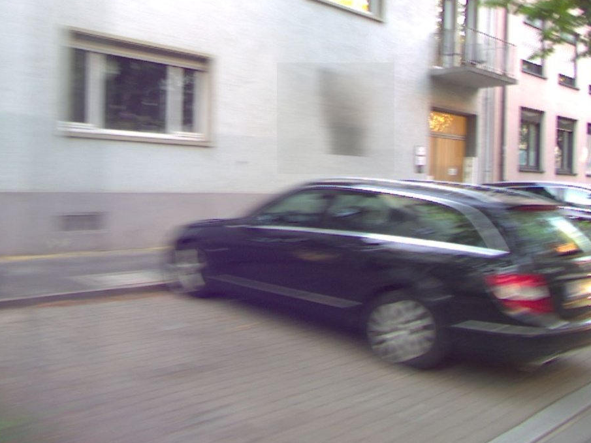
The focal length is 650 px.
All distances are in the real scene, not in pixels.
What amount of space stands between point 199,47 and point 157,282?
497 centimetres

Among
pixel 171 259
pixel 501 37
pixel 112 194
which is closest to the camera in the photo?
pixel 171 259

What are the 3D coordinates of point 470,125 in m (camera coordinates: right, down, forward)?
(4.88, -2.67, 19.96)

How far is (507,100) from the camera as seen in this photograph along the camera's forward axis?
67.5ft

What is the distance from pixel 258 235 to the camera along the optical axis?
21.5ft

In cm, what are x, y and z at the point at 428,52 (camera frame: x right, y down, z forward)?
(328, -412, 1725)

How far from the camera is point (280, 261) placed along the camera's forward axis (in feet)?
20.7

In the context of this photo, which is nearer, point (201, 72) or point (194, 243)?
point (194, 243)

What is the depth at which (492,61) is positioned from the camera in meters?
17.9

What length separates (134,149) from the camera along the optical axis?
9.98 metres

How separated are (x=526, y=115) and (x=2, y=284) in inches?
760

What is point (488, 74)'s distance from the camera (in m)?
18.0

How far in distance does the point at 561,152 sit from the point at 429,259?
20.8 metres

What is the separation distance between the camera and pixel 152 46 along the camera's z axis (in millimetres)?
10358

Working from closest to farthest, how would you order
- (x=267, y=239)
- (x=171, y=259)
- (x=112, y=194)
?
(x=267, y=239) < (x=171, y=259) < (x=112, y=194)

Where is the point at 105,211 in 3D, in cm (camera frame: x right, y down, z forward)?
(-288, -12, 959)

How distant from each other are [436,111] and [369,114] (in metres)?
5.96

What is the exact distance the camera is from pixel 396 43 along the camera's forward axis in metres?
16.0

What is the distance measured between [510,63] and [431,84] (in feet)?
8.69

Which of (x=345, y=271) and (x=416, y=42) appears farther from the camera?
(x=416, y=42)

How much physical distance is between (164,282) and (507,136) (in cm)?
1544

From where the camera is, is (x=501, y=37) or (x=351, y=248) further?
(x=501, y=37)

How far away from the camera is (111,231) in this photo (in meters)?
9.71
